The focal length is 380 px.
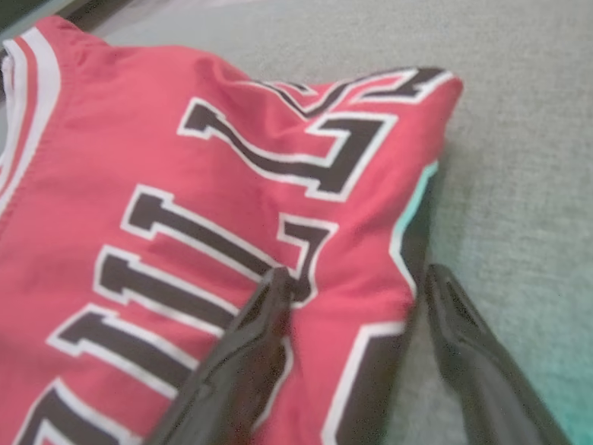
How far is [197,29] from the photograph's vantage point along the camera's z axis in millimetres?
295

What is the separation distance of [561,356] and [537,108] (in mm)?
78

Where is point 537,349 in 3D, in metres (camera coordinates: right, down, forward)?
(0.050, 0.026, 0.070)

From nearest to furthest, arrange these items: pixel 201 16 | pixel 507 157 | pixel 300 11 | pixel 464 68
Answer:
pixel 507 157 < pixel 464 68 < pixel 300 11 < pixel 201 16

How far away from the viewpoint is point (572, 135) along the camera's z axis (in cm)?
9.7

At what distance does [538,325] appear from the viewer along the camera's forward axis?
2.85 inches

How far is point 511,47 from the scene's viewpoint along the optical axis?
134 millimetres

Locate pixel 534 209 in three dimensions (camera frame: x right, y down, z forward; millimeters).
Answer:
(61, -4, 88)

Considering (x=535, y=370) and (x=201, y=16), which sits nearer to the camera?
(x=535, y=370)

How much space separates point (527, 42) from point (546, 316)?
0.110m

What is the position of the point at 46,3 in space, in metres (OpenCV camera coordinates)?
(-1.140, -1.005, 1.920)

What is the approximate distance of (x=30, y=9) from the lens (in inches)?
73.70

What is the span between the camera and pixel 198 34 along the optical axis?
0.935 feet

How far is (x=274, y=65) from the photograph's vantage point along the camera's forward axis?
0.662 ft

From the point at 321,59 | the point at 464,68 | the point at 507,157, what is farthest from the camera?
the point at 321,59

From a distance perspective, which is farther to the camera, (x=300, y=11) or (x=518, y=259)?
(x=300, y=11)

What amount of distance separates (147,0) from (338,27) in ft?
7.568

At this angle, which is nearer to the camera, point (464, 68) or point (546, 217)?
point (546, 217)

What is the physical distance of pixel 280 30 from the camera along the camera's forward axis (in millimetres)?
235

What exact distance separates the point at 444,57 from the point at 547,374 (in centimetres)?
12.7

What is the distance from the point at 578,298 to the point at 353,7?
202mm

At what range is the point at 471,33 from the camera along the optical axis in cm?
15.1

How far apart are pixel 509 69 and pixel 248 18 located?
0.653 feet
